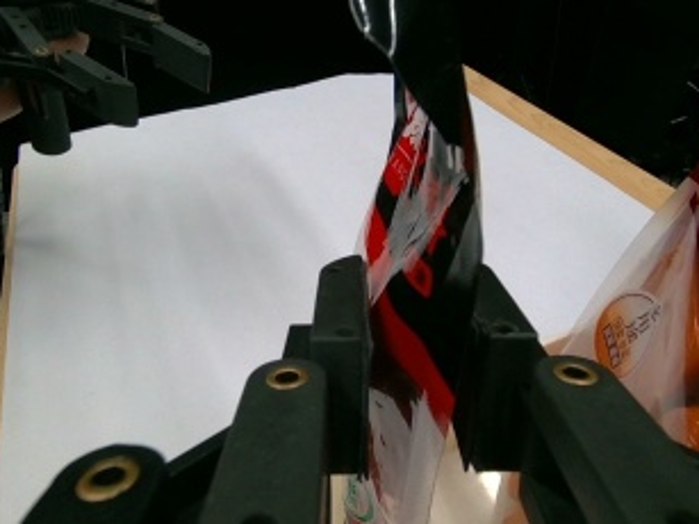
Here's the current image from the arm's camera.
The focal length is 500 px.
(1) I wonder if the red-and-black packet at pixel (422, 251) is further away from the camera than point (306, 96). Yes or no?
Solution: no
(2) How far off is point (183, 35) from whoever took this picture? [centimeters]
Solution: Looks like 27.7 cm.
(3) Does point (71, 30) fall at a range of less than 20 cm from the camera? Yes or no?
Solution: no
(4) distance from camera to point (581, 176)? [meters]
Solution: 0.462 m.
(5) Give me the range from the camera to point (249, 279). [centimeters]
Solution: I'd estimate 38.0 cm.
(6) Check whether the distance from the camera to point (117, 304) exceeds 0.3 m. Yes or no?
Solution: yes
